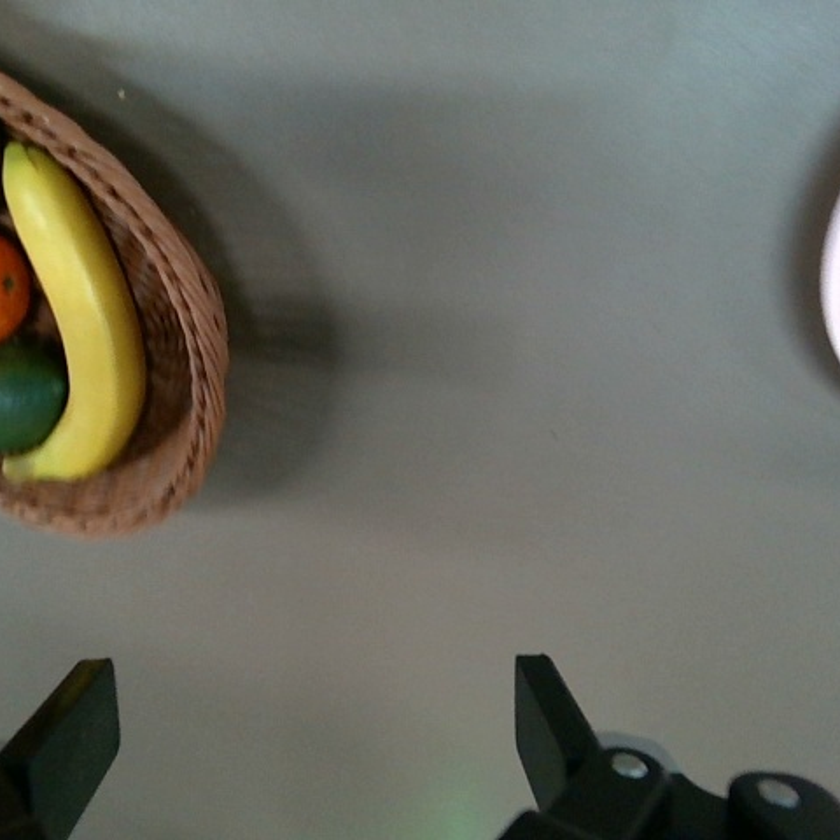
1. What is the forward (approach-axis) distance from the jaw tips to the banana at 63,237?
19.3 centimetres
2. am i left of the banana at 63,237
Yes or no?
no
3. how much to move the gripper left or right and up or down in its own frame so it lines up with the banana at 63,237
left 13.7 centimetres; up 13.2 centimetres
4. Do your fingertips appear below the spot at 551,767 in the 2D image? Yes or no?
no
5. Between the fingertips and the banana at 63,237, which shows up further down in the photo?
the fingertips
